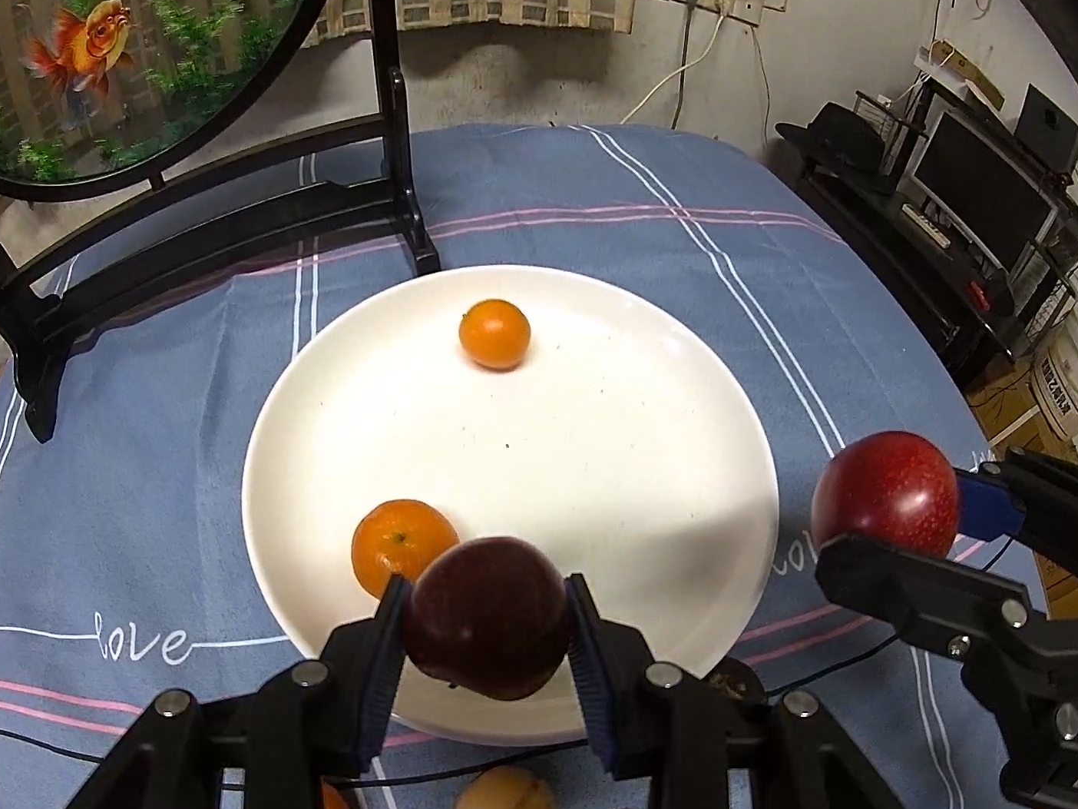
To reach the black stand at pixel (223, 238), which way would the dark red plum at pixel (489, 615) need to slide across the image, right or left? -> left
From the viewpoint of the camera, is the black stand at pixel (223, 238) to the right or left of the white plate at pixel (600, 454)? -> left
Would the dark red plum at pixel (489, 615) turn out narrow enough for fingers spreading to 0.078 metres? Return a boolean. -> True
